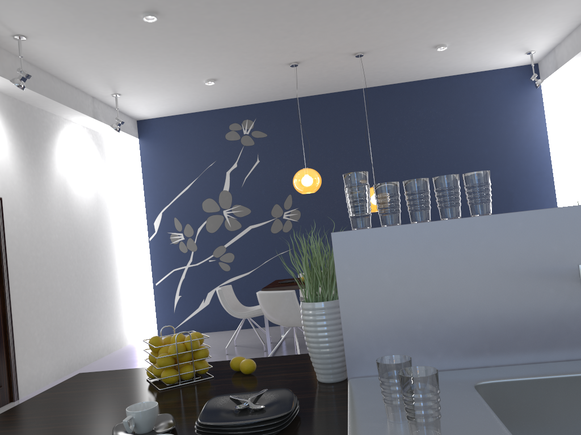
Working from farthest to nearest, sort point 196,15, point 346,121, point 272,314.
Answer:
point 346,121, point 272,314, point 196,15

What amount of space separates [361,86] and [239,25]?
302cm

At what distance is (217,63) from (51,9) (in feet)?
6.80

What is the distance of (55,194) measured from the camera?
615 cm

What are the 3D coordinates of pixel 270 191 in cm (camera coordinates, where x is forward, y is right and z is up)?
(785, -31, 41)

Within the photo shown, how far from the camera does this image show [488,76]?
753cm

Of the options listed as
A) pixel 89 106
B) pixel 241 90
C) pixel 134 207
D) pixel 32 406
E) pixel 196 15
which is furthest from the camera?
pixel 134 207

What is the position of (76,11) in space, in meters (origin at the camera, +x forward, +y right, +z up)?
(4.41, -1.87, 1.81)

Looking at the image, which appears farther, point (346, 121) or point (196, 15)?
point (346, 121)

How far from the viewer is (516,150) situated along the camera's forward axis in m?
7.44

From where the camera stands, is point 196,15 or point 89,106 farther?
point 89,106

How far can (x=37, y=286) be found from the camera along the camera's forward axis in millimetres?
5592

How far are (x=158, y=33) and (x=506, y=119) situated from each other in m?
5.16

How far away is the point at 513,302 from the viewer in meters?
1.30

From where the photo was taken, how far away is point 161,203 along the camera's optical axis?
8051 millimetres

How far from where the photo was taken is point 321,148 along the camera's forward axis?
306 inches

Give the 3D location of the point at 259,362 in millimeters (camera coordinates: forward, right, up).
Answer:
(1871, -115, -539)

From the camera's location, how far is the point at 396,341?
1331 millimetres

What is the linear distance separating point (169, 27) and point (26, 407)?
13.6 ft

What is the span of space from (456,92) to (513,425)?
7092mm

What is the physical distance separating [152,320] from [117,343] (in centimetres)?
108

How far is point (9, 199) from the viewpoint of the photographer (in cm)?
529

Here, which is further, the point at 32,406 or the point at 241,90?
the point at 241,90
